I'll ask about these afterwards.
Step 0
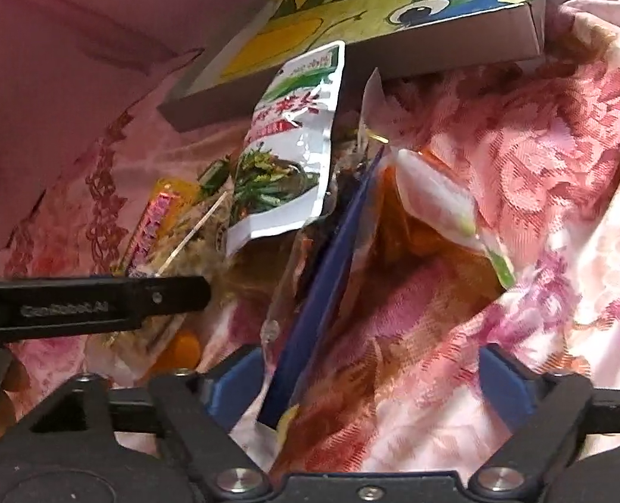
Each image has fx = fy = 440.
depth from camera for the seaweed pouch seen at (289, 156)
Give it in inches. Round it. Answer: Around 9 inches
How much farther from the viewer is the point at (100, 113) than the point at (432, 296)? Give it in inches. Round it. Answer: Around 16 inches
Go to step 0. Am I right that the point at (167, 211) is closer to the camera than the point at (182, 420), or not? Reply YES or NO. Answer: NO
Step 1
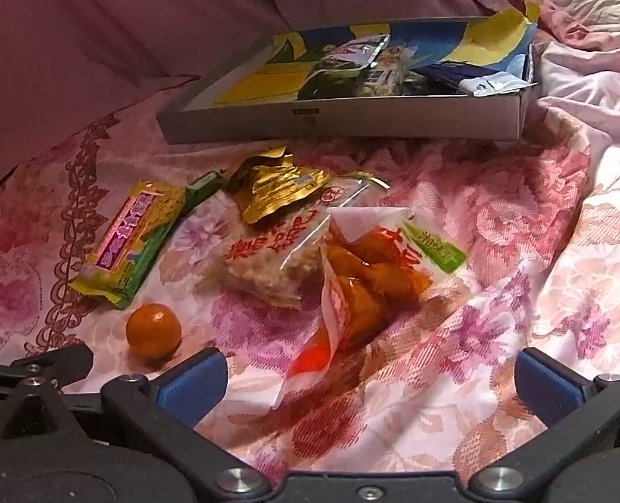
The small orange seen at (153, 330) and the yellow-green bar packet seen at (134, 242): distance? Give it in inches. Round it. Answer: Around 4 inches
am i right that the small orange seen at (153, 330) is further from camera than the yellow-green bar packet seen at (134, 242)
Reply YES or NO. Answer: NO
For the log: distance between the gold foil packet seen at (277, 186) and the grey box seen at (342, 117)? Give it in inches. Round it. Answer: Around 3 inches
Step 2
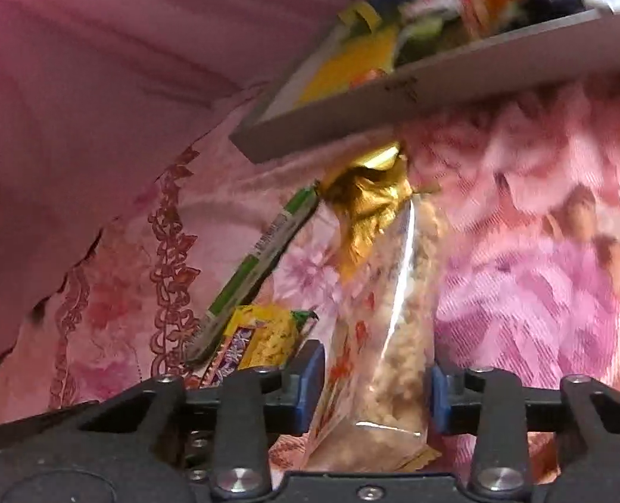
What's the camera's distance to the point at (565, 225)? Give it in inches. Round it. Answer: Around 7 inches
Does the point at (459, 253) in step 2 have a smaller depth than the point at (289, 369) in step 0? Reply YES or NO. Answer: NO
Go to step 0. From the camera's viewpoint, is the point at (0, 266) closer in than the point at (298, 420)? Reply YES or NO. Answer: NO
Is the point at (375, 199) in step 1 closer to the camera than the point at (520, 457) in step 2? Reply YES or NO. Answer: NO
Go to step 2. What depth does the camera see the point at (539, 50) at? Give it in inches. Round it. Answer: Around 8 inches
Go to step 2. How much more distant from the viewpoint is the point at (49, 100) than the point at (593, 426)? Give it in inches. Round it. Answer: Around 21 inches
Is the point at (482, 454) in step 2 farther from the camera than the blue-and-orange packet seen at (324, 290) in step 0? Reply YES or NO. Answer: NO
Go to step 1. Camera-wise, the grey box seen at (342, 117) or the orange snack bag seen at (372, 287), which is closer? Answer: The orange snack bag
